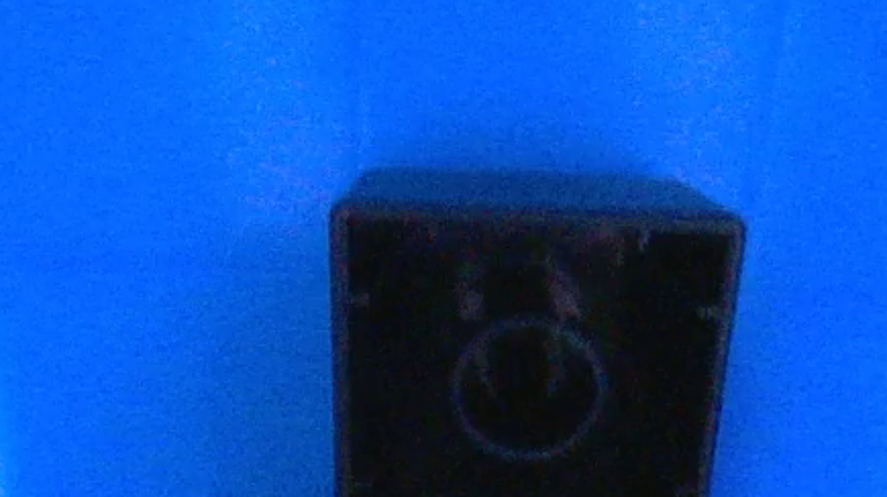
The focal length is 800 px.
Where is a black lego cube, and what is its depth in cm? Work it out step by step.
Position in the image: (531, 318)
Edge pixels: (336, 366), (723, 369)
Size in the image = √((723 - 336)² + (369 - 366)²) = 387 px
True size ≈ 3.6 cm
Distance = focal length × true size / size in the image = 800 × 3.6 / 387 = 7.4 cm
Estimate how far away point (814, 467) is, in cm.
9.5
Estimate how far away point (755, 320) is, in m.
0.089
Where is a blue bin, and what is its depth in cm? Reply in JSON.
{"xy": [867, 31], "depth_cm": 8.0}
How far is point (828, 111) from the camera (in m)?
0.082
